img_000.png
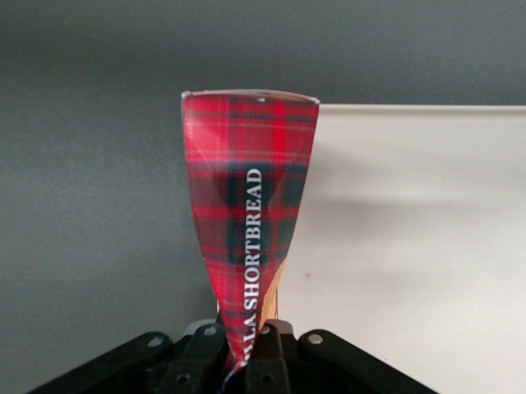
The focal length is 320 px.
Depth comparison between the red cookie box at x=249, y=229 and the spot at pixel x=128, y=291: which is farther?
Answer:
the spot at pixel x=128, y=291
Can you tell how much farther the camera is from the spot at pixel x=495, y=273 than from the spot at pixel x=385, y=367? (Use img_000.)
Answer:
17.3 cm
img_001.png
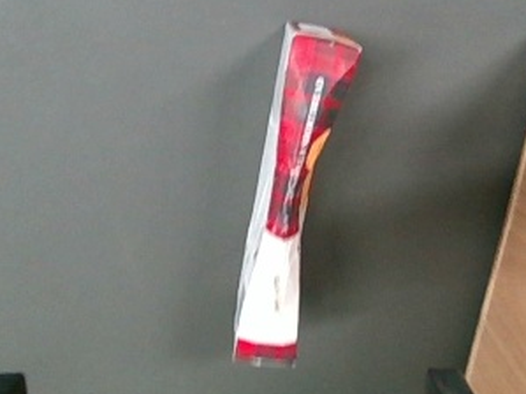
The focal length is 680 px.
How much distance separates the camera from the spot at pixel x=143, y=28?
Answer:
47.3 cm
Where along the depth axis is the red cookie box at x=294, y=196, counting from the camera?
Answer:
40.0 cm
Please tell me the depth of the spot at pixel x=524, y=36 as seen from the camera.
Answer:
48.6 cm
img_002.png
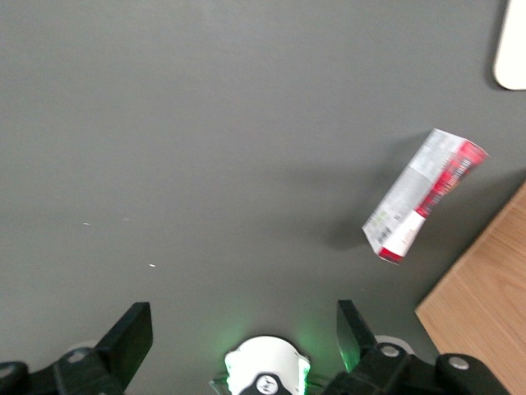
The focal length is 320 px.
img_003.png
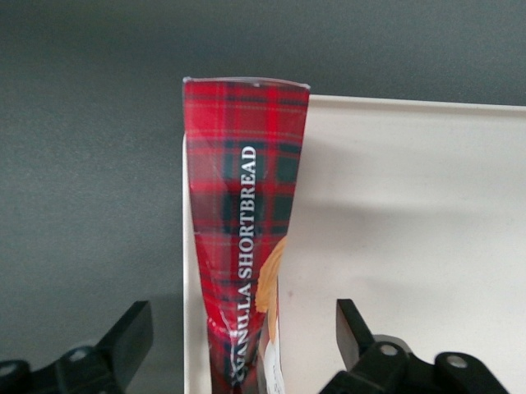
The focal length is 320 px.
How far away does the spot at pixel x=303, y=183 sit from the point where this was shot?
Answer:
20.9 cm
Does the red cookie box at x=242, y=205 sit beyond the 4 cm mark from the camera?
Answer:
yes
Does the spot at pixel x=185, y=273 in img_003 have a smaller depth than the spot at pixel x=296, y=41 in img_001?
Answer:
yes
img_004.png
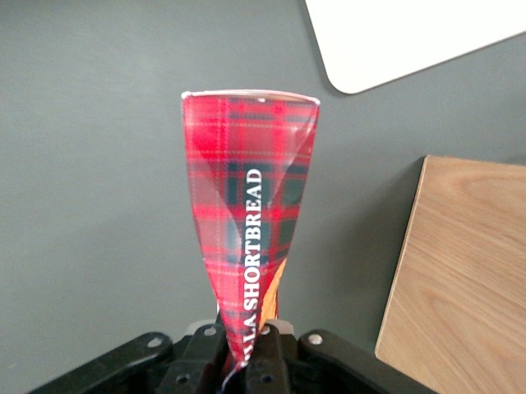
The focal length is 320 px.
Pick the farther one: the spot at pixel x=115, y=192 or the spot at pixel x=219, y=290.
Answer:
the spot at pixel x=115, y=192
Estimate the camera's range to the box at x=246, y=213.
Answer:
9.4 cm
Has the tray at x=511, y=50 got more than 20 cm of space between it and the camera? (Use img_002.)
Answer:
yes
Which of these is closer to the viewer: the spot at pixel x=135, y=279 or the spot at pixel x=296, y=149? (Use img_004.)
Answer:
the spot at pixel x=296, y=149
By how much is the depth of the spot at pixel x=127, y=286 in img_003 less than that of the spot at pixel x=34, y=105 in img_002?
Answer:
33.8 cm
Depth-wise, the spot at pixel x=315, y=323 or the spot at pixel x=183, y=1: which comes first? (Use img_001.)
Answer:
the spot at pixel x=183, y=1
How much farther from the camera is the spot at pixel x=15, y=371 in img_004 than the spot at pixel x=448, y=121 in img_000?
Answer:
27.2 cm
